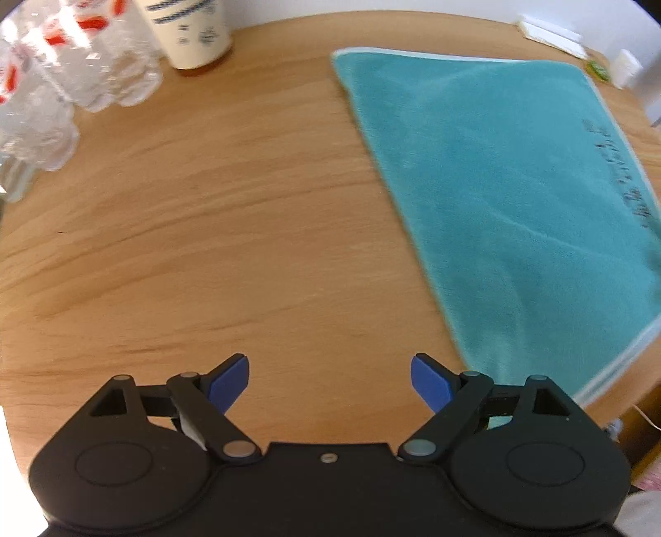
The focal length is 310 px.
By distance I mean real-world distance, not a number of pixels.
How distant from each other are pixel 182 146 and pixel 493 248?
0.28m

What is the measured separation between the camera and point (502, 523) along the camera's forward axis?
3.6cm

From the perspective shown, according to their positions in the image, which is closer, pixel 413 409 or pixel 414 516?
pixel 414 516

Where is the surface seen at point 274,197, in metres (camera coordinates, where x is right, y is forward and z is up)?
(-0.045, 0.231, 0.073)

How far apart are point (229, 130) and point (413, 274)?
0.672 feet

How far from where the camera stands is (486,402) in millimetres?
84

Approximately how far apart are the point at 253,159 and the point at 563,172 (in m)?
0.29

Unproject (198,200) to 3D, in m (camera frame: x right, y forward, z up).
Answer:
(-0.112, 0.235, 0.076)

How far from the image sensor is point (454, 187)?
0.22 m

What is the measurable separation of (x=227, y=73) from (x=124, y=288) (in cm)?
24.4

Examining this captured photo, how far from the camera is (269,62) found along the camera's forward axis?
0.845 feet

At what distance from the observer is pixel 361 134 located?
235 mm

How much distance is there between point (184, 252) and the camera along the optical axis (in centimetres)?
23.0

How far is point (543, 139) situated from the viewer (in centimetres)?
22.5

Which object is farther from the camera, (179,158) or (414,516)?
(179,158)

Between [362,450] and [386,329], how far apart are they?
155 millimetres

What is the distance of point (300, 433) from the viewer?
205 mm

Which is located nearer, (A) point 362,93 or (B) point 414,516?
(B) point 414,516

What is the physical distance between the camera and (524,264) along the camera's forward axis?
8.23 inches

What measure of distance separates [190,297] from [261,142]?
143mm

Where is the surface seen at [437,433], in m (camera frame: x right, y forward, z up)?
(0.025, 0.065, -0.034)
